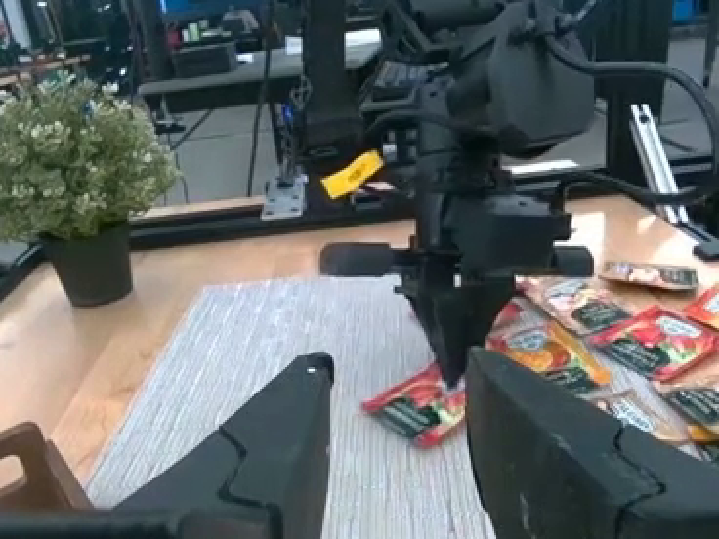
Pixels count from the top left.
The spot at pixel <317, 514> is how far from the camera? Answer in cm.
8.8

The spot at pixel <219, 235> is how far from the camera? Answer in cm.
77.6

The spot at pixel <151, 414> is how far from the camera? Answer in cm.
44.6

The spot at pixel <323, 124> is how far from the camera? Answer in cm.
72.1

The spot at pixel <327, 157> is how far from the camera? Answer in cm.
75.0

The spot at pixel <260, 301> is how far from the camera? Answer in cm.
60.2

